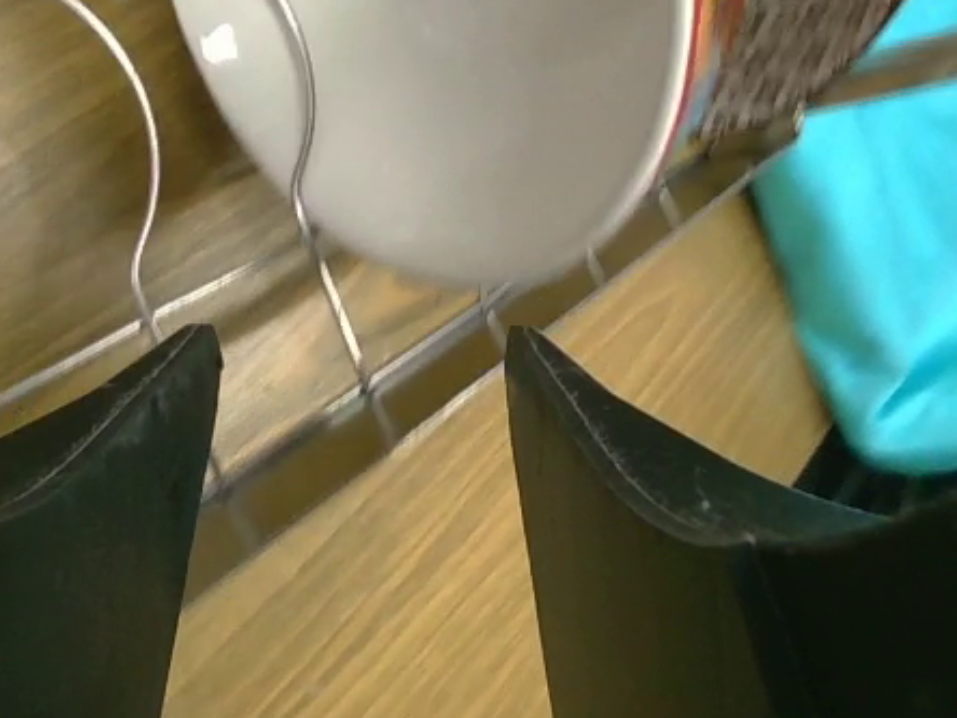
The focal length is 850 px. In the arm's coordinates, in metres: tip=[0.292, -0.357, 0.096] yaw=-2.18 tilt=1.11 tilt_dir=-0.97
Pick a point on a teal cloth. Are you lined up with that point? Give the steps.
Teal cloth: at (912, 203)
Where the gripper would land if it went straight down: (194, 345)
Gap right in the image ≈ 0.322 m
Gap up in the image ≈ 0.060 m
Image right, in the arm's axes = (cos(yaw), sin(yaw)) = (cos(-2.18), sin(-2.18)) = (-0.572, -0.820)
Image up, in the arm's axes = (-sin(yaw), cos(yaw)) = (0.820, -0.572)
Move = gap right · image right + gap up · image up = 0.322 · (-0.572, -0.820) + 0.060 · (0.820, -0.572) = (-0.135, -0.298) m
Goal = tip + move = (0.292, -0.357) + (-0.135, -0.298) = (0.157, -0.655) m
Length of the move = √((-0.135)² + (-0.298)²) = 0.327 m
Lined up (within 0.02 m)? 0.327 ≥ 0.02, so no
